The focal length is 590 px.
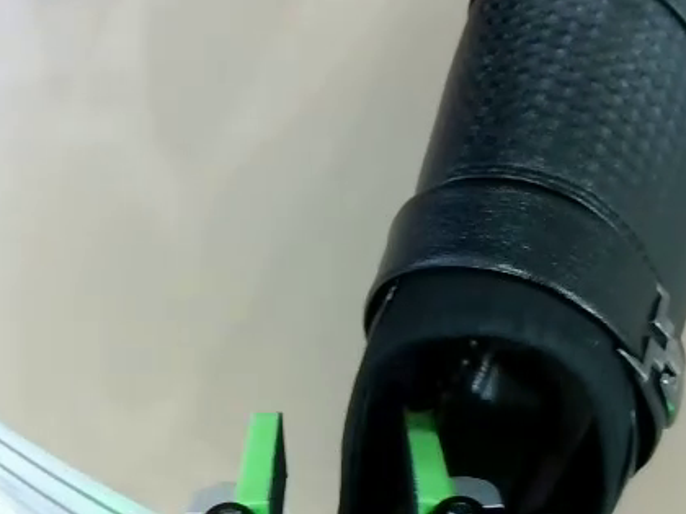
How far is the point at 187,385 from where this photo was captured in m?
0.25

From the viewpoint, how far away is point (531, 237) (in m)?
0.11

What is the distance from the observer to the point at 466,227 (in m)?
0.11

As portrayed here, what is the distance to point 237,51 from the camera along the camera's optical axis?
0.748 ft

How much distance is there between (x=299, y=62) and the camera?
219 mm

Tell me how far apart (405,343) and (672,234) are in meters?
0.07

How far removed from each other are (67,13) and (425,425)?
0.26 m

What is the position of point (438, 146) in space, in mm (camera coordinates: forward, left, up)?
(141, -23, 27)

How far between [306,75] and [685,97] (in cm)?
13.6

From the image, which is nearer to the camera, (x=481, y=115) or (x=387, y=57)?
(x=481, y=115)

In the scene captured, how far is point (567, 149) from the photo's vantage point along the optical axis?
0.13 m

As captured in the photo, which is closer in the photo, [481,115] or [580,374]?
[580,374]

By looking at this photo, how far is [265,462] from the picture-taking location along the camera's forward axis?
0.391 ft

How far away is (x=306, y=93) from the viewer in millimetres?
219

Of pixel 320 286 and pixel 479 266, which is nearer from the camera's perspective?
pixel 479 266

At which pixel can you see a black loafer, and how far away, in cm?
(556, 204), 11.7 cm

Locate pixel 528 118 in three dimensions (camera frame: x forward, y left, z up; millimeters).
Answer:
(130, -43, 32)

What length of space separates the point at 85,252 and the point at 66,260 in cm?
1.5
